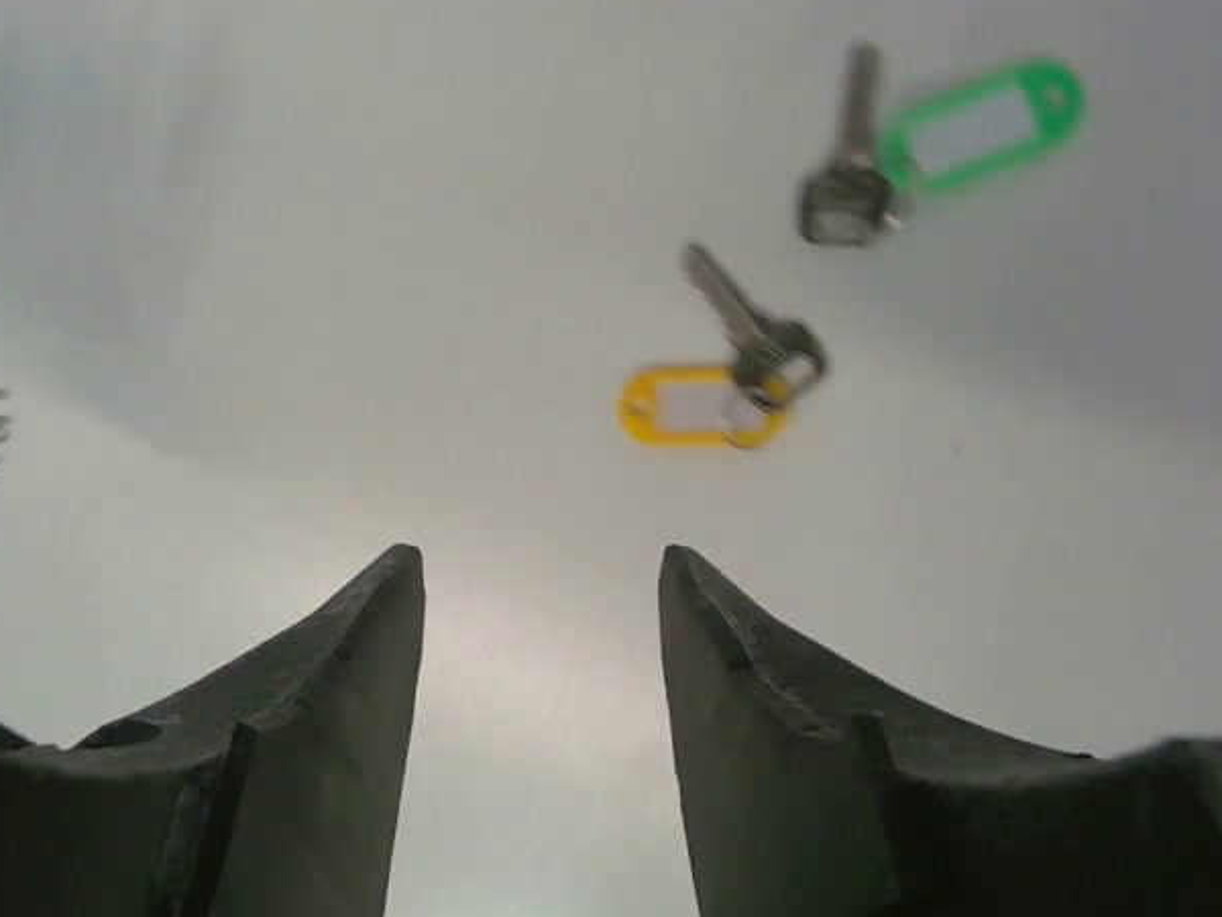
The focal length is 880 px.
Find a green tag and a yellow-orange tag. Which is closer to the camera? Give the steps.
Green tag: pixel (988, 123), depth ≈ 21.9 cm
Yellow-orange tag: pixel (683, 404), depth ≈ 25.4 cm
Comparison: 21.9 < 25.4
Answer: green tag
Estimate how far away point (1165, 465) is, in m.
0.22
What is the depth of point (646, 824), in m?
0.27
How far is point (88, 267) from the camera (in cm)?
31.3
